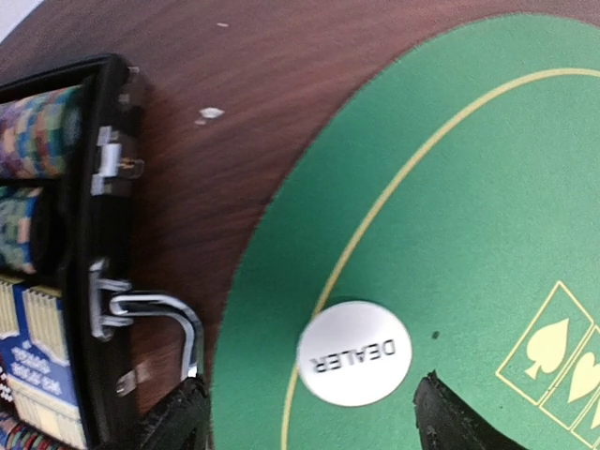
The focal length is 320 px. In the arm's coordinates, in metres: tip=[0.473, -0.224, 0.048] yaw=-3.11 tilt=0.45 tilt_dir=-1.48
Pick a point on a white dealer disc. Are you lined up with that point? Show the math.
White dealer disc: pixel (354, 349)
Going straight down, the gripper lands at: (314, 360)
Offset right in the picture: about 0.016 m
Offset up in the picture: about 0.004 m
Picture right, in the arm's axes = (cos(yaw), sin(yaw)) = (cos(-3.11), sin(-3.11)) = (-1.000, -0.032)
Picture up, in the arm's axes = (-sin(yaw), cos(yaw)) = (0.032, -1.000)
Move = offset right * picture right + offset up * picture up = 0.016 * (-1.000, -0.032) + 0.004 * (0.032, -1.000) = (-0.016, -0.005) m
Goal = tip + move = (0.473, -0.224) + (-0.016, -0.005) = (0.457, -0.229) m
Distance to move = sqrt((-0.016)^2 + (-0.005)^2) = 0.017 m
Lined up (within 0.02 m)? 0.017 < 0.02, so yes
